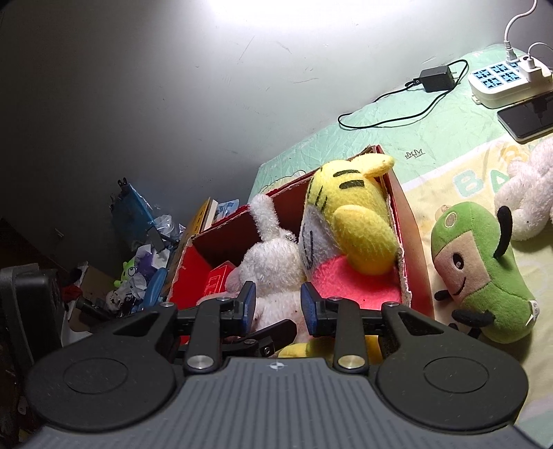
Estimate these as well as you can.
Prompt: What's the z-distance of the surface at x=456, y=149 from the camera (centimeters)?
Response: I'd say 29.4 centimeters.

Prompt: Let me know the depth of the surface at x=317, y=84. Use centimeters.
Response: Somewhere near 52.2 centimeters.

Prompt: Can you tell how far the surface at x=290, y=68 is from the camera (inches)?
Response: Roughly 19.7 inches from the viewpoint.

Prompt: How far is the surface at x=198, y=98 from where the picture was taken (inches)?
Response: It's roughly 22.8 inches from the lens.

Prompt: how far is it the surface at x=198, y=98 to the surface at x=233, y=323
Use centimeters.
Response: Somewhere around 63.0 centimeters.

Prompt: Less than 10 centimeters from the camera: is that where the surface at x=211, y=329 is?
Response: yes

